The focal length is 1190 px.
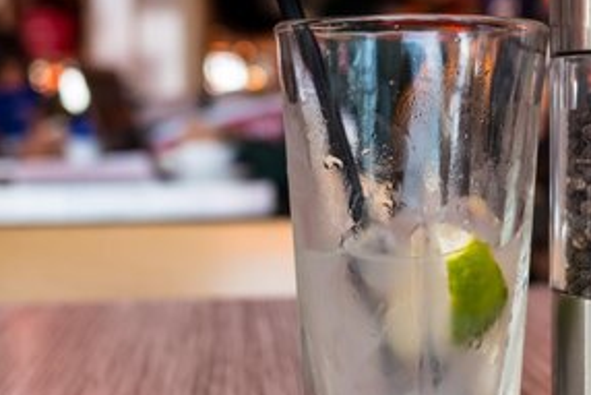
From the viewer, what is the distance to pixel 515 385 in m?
0.49

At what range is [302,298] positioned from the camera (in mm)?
487

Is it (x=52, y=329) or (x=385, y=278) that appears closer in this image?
(x=385, y=278)

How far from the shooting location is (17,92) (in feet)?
17.1

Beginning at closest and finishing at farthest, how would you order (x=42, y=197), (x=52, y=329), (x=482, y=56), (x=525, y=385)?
(x=482, y=56), (x=525, y=385), (x=52, y=329), (x=42, y=197)

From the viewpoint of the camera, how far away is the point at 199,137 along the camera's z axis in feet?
8.65

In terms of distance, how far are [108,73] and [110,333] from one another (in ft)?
12.7

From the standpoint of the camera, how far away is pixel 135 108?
5.21 metres

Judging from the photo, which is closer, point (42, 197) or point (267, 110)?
point (42, 197)

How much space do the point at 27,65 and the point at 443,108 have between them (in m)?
5.87

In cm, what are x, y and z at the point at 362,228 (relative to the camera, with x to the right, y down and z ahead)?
(3, 1, 46)

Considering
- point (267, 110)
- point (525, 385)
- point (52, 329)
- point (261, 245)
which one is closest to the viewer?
point (525, 385)

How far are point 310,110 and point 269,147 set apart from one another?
6.73 ft

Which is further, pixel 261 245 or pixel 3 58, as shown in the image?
pixel 3 58

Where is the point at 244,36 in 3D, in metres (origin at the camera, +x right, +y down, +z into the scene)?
(-0.35, -1.11, 8.24)

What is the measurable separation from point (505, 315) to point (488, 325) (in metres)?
0.01

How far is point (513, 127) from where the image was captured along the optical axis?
46 cm

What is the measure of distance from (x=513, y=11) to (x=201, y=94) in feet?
16.4

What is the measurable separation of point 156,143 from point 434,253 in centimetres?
291

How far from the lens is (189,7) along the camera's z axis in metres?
6.70

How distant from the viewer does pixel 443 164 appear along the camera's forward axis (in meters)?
0.45

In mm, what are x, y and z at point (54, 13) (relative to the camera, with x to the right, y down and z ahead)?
(-1369, -1050, 6908)

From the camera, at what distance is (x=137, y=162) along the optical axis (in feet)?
9.10
